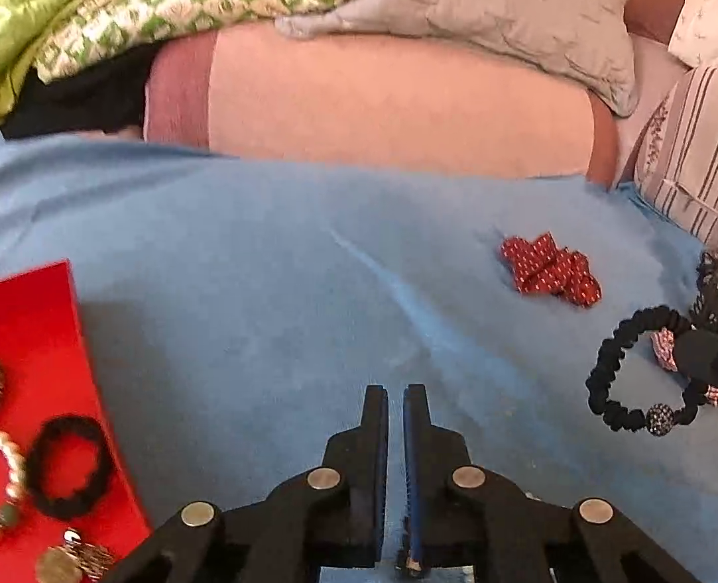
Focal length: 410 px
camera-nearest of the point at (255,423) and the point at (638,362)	the point at (255,423)
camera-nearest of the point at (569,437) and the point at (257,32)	the point at (569,437)
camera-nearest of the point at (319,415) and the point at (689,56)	the point at (319,415)
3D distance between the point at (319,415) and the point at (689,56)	87.7 cm
